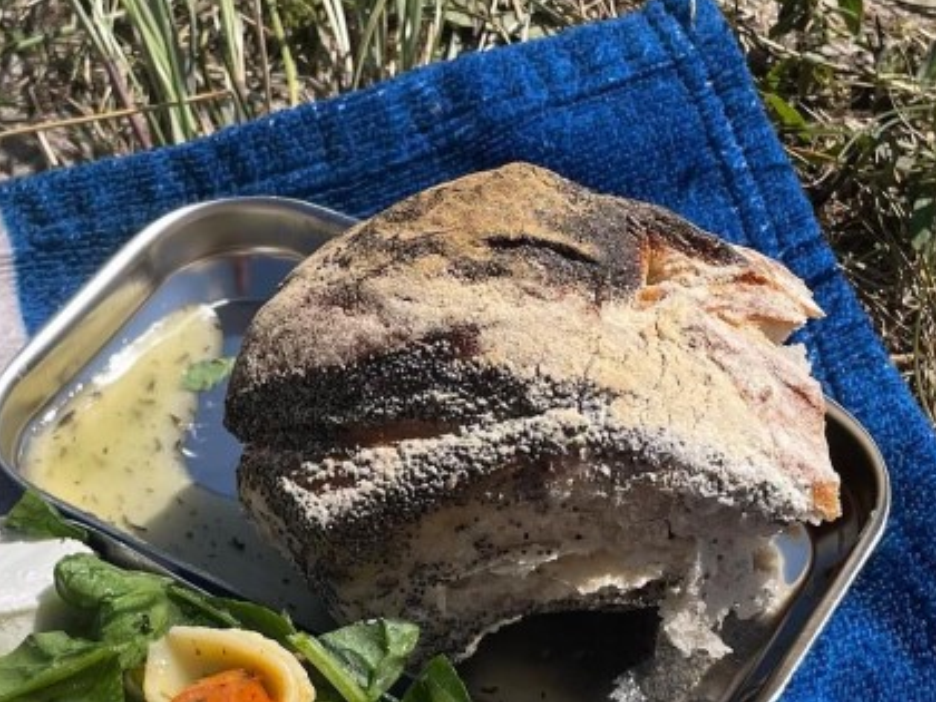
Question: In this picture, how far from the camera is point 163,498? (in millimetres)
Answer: 522 millimetres

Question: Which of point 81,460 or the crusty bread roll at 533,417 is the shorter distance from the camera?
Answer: the crusty bread roll at 533,417

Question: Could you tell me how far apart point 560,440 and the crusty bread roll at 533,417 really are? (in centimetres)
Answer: 0.6 centimetres

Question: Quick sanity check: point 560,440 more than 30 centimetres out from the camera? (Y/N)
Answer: Y

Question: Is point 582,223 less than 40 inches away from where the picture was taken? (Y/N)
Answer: Y

